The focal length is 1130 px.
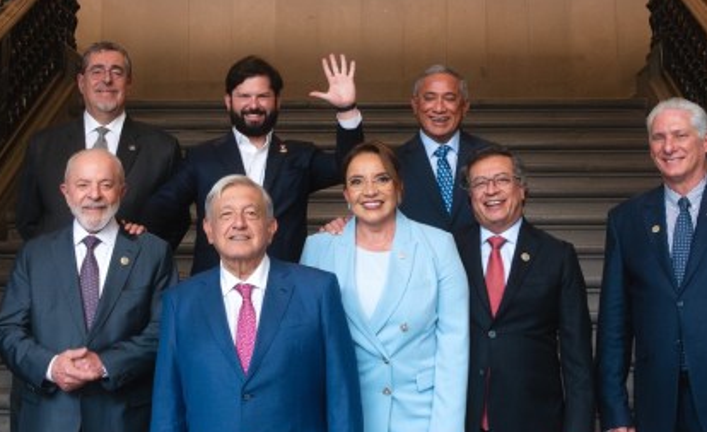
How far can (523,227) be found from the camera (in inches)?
121

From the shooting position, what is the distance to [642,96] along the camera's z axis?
22.7ft

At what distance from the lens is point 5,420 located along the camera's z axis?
167 inches

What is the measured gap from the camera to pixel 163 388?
8.89 feet

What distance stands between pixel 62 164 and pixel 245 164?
0.64 m

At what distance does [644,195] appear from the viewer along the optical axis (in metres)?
3.12

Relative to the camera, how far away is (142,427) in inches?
117

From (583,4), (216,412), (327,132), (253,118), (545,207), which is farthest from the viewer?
(583,4)

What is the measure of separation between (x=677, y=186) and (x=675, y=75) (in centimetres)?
369

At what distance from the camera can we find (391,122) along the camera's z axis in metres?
6.70

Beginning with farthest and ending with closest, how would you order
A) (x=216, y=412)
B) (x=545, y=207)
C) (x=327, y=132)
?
1. (x=327, y=132)
2. (x=545, y=207)
3. (x=216, y=412)

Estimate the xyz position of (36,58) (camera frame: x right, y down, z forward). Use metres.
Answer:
(-1.76, -0.87, 6.31)

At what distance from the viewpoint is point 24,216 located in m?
3.82

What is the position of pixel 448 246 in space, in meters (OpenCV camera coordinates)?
(0.25, 0.08, 2.95)

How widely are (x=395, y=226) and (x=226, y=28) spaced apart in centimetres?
718

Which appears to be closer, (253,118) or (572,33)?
(253,118)

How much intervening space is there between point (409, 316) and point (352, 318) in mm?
152

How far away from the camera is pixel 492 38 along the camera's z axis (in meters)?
9.73

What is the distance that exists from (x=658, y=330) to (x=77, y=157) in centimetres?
160

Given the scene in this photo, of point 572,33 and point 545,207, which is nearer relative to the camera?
point 545,207

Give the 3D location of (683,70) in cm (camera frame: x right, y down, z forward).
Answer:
(185, -81, 633)

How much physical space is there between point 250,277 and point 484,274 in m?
0.68
